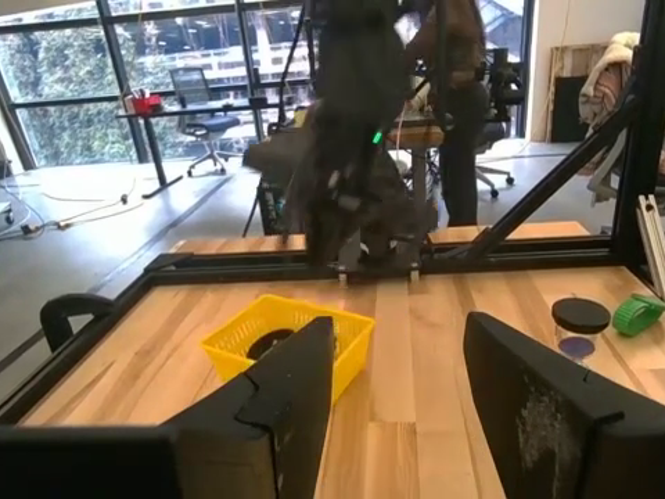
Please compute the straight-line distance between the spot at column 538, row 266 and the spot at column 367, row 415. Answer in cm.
about 38 cm
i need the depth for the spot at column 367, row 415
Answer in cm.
about 42 cm
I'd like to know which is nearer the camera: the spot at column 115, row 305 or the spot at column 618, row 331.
the spot at column 618, row 331
